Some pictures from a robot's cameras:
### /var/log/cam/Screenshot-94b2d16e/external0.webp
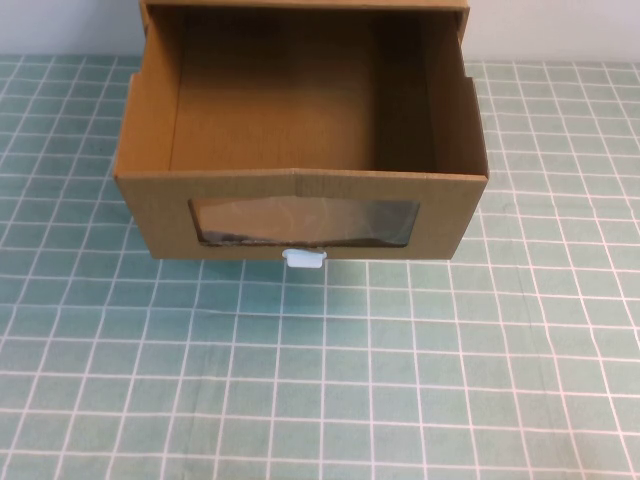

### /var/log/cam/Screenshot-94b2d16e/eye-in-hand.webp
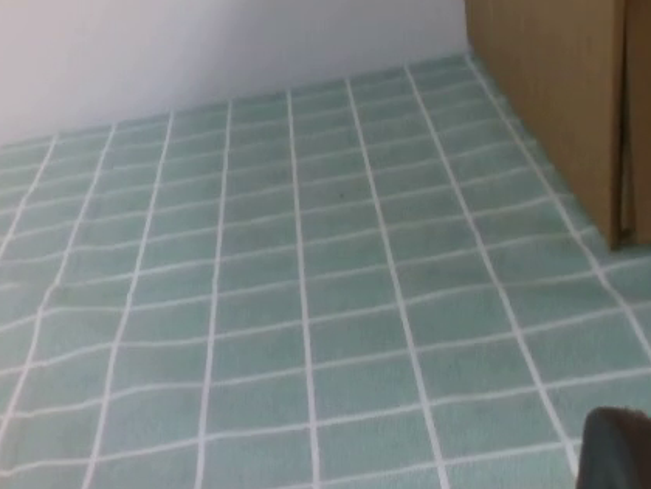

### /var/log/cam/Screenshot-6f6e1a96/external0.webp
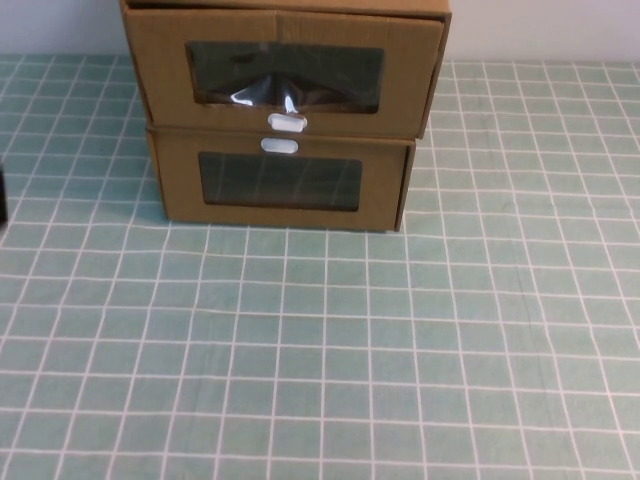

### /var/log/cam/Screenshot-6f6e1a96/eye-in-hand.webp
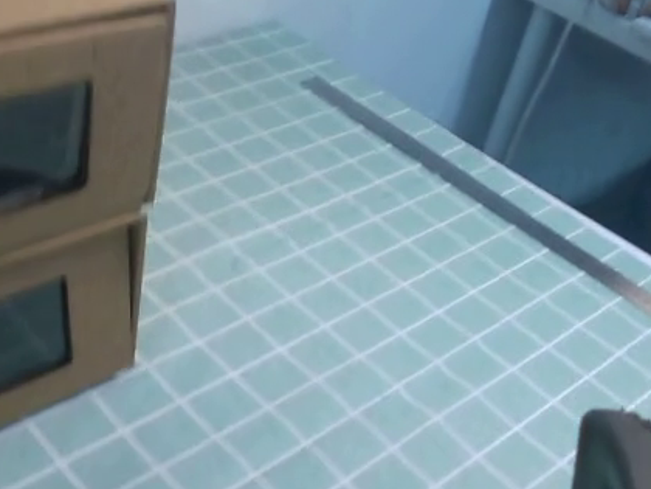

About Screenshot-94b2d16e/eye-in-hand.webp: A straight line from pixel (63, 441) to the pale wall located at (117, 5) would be 17.6 in long.
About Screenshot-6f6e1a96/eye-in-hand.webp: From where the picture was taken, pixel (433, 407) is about 26.7 in away.
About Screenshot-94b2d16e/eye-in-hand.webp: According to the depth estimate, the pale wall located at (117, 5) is 30.7 in from the camera.
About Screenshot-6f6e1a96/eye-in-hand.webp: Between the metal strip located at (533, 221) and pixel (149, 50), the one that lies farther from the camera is the metal strip located at (533, 221).
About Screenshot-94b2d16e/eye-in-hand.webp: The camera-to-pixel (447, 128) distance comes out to 26.6 in.
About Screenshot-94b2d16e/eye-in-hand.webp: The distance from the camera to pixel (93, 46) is 31.3 in.
